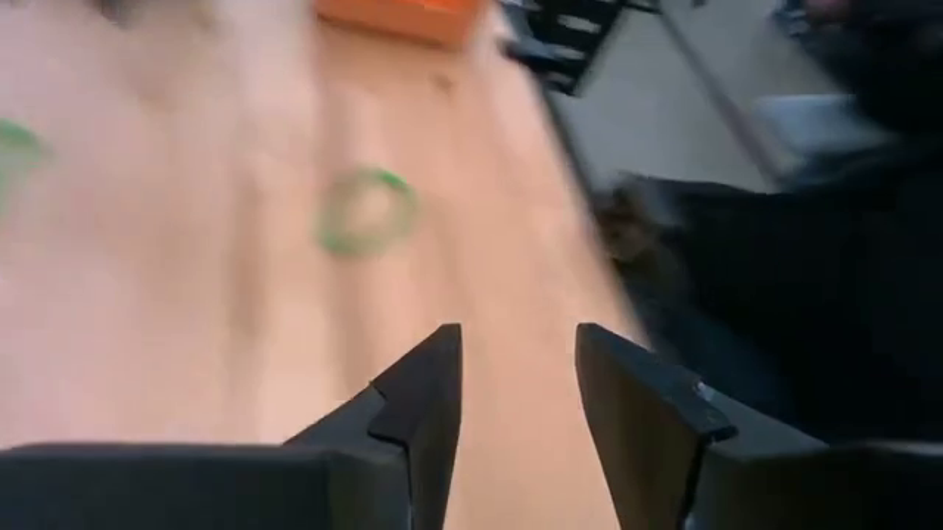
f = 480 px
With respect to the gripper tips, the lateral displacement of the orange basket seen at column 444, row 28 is 4 centimeters left.
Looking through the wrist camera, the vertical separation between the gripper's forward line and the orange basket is 11 centimeters up.
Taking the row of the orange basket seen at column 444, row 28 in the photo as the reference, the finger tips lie below it.
